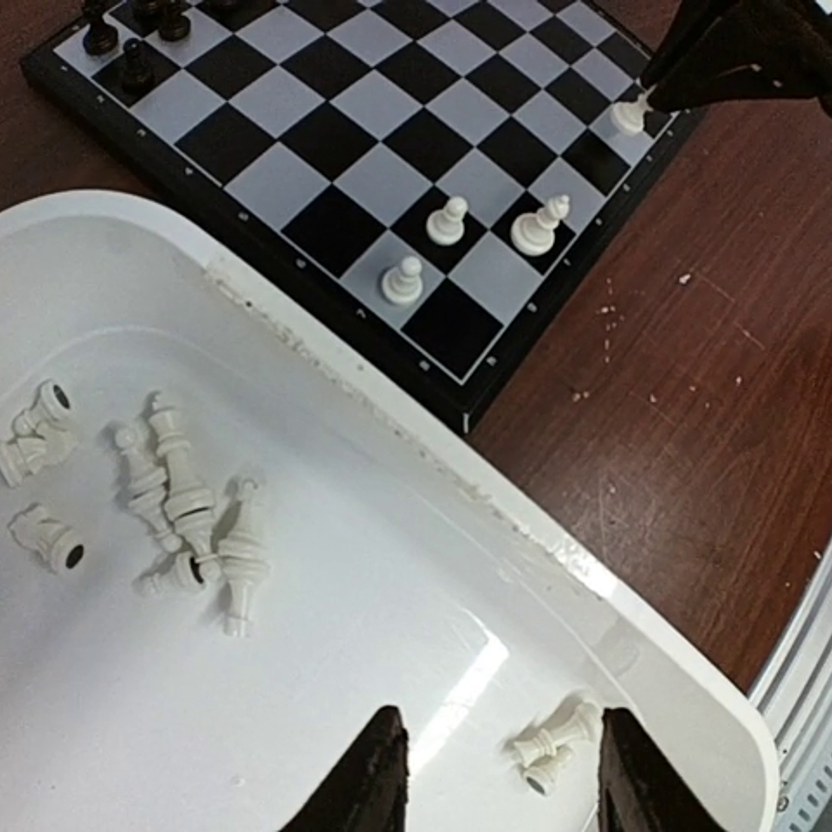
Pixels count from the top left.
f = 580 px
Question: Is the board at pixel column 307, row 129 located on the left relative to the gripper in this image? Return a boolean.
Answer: true

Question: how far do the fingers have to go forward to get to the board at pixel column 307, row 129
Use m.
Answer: 0.190

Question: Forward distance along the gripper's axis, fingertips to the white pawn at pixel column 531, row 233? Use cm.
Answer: 19.3

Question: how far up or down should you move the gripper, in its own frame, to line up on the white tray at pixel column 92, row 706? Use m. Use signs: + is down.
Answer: 0.075

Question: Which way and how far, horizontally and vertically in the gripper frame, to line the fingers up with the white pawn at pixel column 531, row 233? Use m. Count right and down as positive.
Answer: 0.010, -0.066

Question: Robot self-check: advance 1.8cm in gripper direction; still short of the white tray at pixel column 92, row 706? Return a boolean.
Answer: true

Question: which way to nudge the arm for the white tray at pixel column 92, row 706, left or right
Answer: left

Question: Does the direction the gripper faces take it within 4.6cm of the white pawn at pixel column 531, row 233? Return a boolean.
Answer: false

